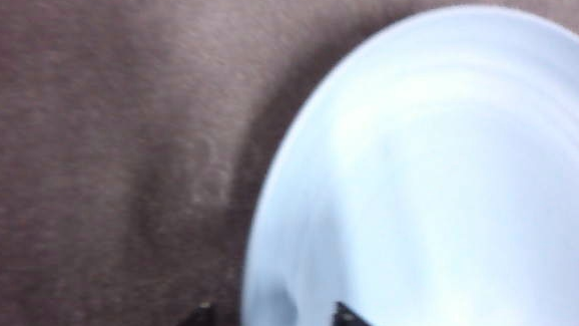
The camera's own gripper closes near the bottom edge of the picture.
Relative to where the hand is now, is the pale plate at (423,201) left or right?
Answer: For the pale plate at (423,201), it's right.
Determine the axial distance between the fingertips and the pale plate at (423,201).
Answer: 5.2 cm ahead.
